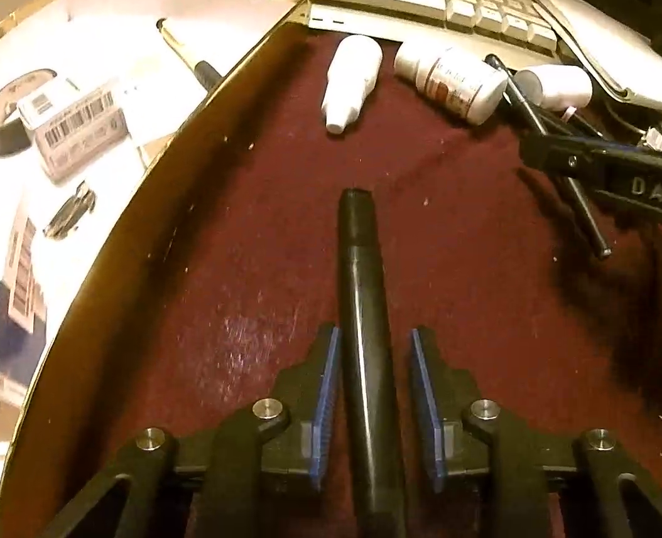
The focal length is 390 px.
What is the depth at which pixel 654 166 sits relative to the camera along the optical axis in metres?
0.088

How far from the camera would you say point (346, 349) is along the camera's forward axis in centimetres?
12.1

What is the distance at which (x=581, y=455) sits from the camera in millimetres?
63

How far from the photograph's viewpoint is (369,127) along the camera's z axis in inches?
7.20

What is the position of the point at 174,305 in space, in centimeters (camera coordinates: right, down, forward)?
(-5.6, 1.3, 13.1)

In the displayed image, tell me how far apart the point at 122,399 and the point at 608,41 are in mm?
395

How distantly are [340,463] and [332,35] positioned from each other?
243mm

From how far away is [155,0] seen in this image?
0.677 ft

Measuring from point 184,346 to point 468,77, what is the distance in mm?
182

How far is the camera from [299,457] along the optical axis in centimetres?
7.1

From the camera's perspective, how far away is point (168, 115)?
0.153m

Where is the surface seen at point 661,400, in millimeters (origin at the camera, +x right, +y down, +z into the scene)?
(150, 66, 123)

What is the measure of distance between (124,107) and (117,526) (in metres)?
0.170

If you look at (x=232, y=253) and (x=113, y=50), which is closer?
(x=232, y=253)

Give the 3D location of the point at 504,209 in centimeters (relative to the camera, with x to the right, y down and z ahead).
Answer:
(8.0, -2.7, 16.6)

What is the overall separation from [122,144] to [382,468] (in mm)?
174

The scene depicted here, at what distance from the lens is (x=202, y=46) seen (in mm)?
205

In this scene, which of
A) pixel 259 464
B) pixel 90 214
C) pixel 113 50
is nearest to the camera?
pixel 259 464

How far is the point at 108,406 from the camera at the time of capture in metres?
0.109

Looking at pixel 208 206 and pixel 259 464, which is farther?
pixel 208 206

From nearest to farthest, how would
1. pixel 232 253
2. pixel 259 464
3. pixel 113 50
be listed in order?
1. pixel 259 464
2. pixel 232 253
3. pixel 113 50

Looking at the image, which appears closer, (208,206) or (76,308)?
(76,308)

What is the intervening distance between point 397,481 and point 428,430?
0.097ft
